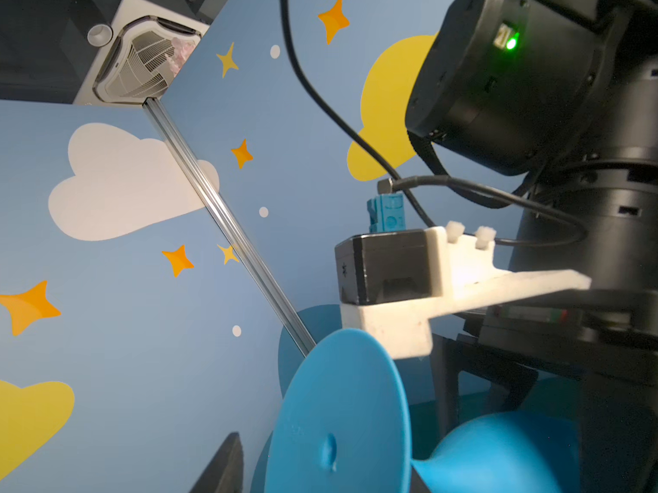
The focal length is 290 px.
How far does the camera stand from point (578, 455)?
102 mm

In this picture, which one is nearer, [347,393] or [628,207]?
[347,393]

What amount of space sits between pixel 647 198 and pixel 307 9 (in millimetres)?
604

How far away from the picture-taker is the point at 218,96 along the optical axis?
655 mm

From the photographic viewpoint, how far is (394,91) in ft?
1.874

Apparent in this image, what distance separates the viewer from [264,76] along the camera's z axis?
0.618m

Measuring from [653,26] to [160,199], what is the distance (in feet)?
2.232

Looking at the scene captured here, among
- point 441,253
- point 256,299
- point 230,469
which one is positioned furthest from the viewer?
point 256,299

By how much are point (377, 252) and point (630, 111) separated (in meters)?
0.113

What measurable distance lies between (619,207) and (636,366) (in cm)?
6.3

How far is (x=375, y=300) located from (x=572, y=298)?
80 mm

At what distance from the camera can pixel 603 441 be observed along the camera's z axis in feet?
0.320

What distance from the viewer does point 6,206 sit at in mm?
380

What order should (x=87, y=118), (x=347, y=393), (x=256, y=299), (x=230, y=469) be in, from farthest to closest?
(x=256, y=299), (x=87, y=118), (x=347, y=393), (x=230, y=469)

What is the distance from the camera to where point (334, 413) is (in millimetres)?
93

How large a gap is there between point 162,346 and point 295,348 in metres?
0.375

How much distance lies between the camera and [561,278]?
12.5 cm

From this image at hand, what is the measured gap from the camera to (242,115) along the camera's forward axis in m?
0.655

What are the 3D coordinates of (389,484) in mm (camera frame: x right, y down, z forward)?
(15, 54, 67)

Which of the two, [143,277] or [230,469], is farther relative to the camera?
[143,277]

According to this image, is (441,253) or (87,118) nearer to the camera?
(441,253)

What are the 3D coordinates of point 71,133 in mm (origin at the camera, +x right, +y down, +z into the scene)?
(-464, -189, 503)

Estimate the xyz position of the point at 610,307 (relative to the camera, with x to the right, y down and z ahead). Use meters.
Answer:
(0.099, 0.021, 0.110)
